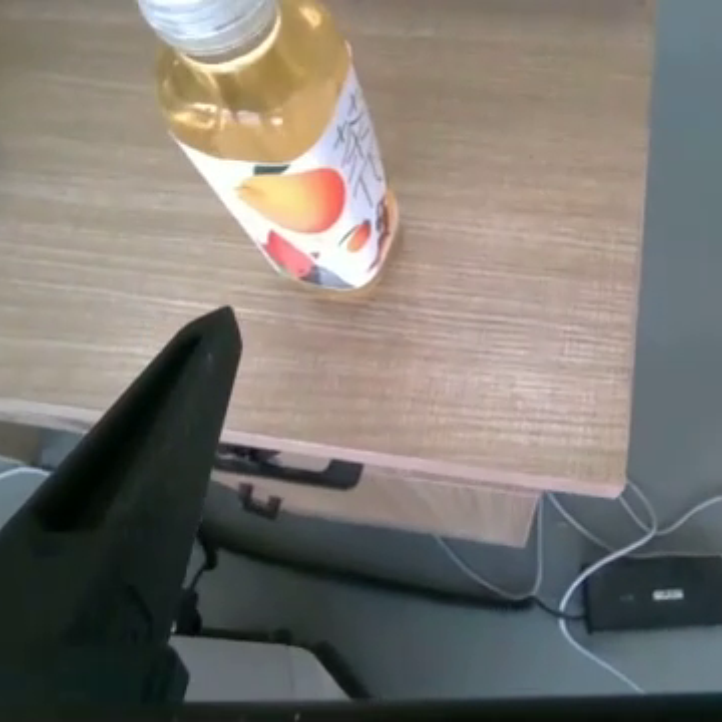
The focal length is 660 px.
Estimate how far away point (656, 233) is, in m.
1.169
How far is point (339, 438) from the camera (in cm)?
31.3
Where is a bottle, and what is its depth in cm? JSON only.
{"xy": [263, 103], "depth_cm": 19.7}
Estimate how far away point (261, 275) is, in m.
0.350
